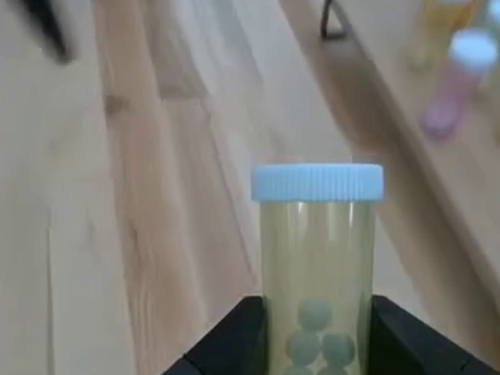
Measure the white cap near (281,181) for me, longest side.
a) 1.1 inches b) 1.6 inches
a) 1.1 inches
